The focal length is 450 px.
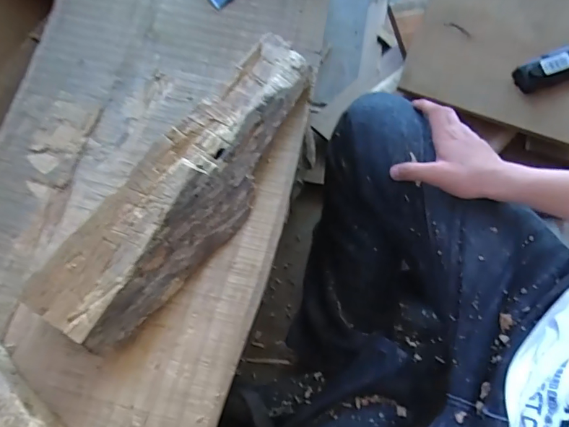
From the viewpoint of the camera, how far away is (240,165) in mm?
453

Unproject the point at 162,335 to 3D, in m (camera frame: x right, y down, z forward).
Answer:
(-0.114, 0.114, 0.422)

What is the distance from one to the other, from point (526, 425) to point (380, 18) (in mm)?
786

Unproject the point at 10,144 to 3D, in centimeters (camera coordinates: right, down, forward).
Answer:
(-29.4, -7.4, 48.9)

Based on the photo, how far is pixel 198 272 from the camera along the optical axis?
17.37 inches

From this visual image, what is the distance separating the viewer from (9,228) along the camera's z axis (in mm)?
453

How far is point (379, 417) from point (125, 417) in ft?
1.06

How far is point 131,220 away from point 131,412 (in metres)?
0.17

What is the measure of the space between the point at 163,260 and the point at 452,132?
34.8 cm

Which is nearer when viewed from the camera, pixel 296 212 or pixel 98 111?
pixel 98 111

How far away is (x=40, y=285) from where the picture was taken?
0.39 metres

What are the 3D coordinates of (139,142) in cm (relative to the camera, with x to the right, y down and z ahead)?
(-15.5, -7.6, 48.7)

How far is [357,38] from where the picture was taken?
0.91m

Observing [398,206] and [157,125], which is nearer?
[157,125]

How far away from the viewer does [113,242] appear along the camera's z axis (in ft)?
1.32

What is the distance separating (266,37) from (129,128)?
0.604 ft

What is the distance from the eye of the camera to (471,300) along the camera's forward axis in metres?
0.50

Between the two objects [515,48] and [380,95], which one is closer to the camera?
[380,95]

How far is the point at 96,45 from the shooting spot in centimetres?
53.0

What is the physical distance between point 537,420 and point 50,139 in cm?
53.1

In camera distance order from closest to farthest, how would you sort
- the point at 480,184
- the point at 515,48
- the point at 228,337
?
the point at 228,337 → the point at 480,184 → the point at 515,48

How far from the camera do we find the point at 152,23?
0.54 m

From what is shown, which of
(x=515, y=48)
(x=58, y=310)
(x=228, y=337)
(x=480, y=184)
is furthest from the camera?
(x=515, y=48)
